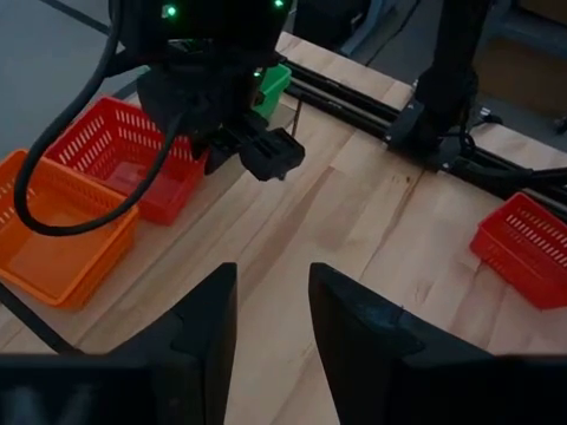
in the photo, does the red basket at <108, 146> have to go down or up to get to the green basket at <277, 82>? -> Up
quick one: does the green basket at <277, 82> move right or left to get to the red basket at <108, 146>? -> Left
